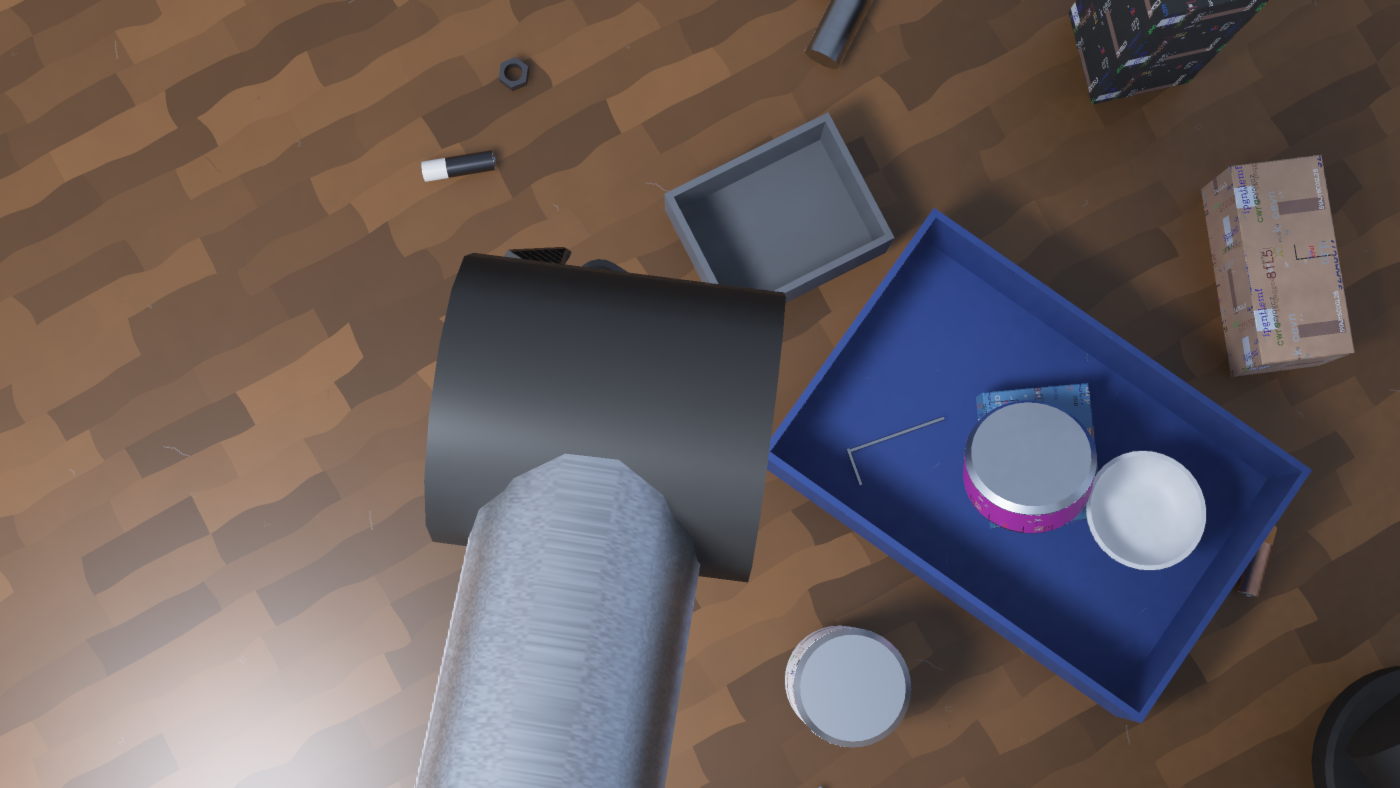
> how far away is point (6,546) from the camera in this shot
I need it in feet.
4.2 ft
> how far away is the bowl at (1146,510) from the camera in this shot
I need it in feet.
4.1 ft
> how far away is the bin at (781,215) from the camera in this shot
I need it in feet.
4.3 ft
